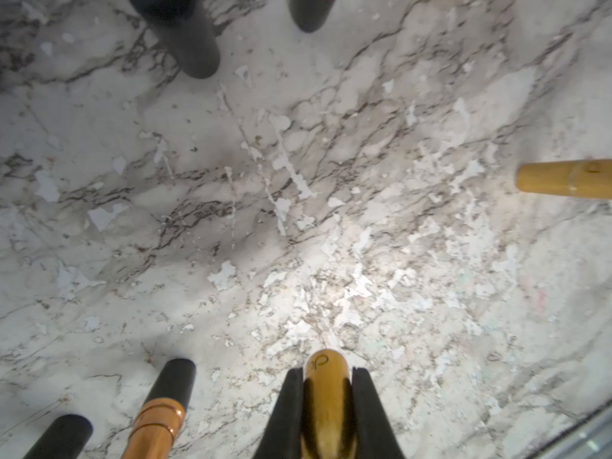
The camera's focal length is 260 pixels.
Which of the spot at [596, 413] and the spot at [319, 229] is the camera farther from?
The spot at [596, 413] is more distant.
For this photo, is the spot at [288, 166] or the spot at [491, 397] closer to the camera?
The spot at [288, 166].
Find the real distance, not the image one, between the spot at [319, 229] and the spot at [288, 166].
The distance is about 3.7 cm.
Quick one: how much further out is the spot at [516, 57] than the spot at [79, 124]?
Something like 2.8 cm.
